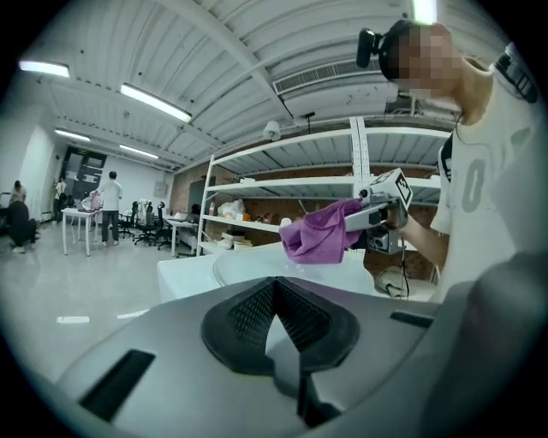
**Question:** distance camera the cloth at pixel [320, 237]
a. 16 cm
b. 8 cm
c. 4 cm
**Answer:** a.

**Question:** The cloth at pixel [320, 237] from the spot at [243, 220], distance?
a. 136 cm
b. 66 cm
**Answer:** a.

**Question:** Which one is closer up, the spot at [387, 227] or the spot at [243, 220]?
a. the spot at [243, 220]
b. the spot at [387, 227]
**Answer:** b.

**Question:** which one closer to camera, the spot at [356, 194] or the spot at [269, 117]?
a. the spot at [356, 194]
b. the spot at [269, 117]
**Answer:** a.

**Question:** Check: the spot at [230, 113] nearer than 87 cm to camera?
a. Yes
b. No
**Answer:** b.

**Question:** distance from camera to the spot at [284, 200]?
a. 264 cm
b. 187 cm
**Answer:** b.

